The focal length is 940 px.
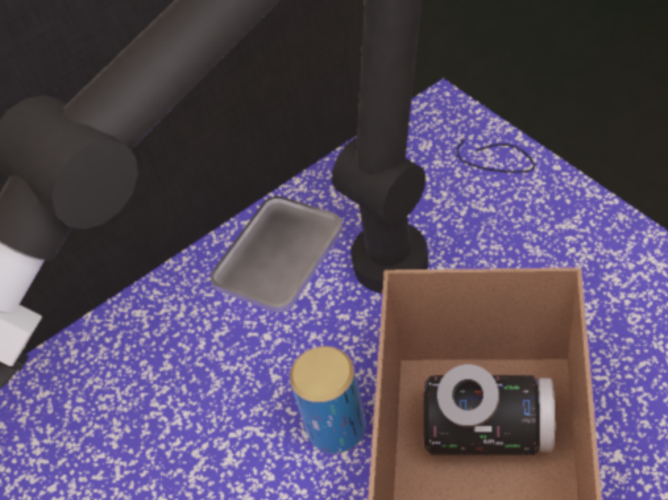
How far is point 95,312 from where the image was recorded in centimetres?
120.6

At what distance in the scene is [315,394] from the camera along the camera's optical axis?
94.4 centimetres

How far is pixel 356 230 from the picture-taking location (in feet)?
4.04

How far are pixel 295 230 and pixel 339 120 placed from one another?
431 millimetres

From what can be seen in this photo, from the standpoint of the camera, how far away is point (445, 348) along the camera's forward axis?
1.07 metres

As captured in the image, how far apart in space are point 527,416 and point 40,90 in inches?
28.76

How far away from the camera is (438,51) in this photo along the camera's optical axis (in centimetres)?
274.8

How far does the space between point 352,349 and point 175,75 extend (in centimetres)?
48.2

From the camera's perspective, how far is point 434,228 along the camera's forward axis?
121.8 cm

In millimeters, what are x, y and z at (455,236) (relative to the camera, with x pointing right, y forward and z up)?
(155, 1205, 18)

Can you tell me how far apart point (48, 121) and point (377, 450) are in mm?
396

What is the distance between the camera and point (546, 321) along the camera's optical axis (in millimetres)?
1010

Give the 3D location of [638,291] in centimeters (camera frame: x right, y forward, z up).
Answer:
(36.6, 111.3, -5.0)

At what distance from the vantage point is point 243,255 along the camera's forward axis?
1228mm

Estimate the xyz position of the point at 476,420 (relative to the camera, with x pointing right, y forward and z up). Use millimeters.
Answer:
(141, 926, -169)

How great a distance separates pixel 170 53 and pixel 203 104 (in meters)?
0.69

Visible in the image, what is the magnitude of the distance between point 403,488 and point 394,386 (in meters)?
0.11

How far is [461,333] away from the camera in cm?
104.1
